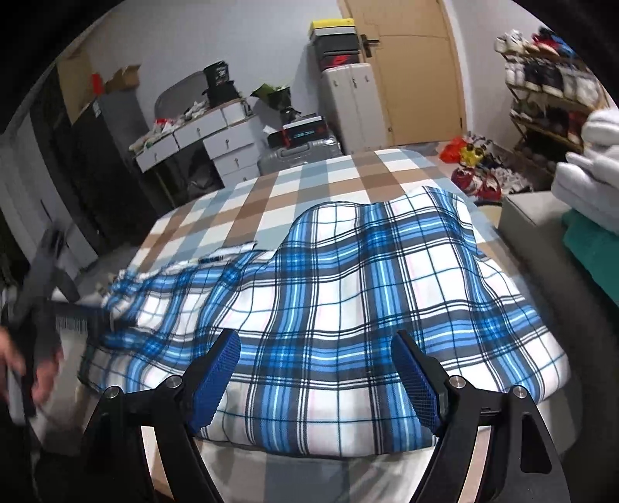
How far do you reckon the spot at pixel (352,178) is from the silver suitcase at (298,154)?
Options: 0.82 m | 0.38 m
0.82 m

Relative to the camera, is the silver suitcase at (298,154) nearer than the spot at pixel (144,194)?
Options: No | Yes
Yes

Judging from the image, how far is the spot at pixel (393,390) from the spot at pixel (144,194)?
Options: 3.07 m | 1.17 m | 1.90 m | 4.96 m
1.90 m

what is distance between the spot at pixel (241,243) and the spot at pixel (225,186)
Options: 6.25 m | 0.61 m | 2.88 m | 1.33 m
1.33 m

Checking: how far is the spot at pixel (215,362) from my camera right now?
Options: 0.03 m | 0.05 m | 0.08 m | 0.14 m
0.08 m

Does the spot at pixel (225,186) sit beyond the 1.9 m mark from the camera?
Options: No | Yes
No

